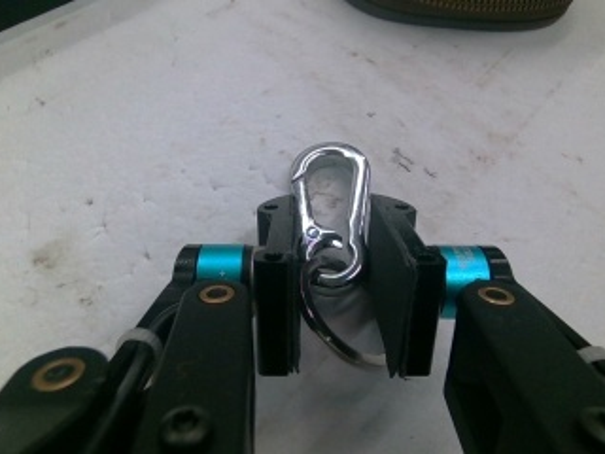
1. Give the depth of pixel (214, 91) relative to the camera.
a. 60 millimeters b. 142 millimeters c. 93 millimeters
b
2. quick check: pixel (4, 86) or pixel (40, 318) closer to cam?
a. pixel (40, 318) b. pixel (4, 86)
a
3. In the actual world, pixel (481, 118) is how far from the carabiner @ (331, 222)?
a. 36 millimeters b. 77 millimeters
b
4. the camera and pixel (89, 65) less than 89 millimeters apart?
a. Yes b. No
b
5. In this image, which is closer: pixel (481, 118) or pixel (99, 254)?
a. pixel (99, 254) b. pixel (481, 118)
a
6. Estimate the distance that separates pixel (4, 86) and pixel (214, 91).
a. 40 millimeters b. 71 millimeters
b
